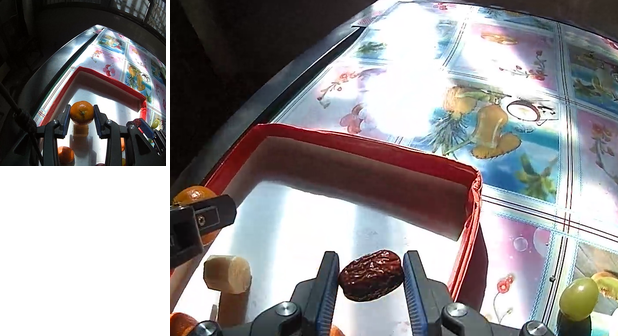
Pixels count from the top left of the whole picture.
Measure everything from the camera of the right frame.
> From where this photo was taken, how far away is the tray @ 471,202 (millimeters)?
144 millimetres
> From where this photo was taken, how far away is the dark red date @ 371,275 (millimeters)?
110 millimetres
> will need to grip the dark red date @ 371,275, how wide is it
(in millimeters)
28 millimetres
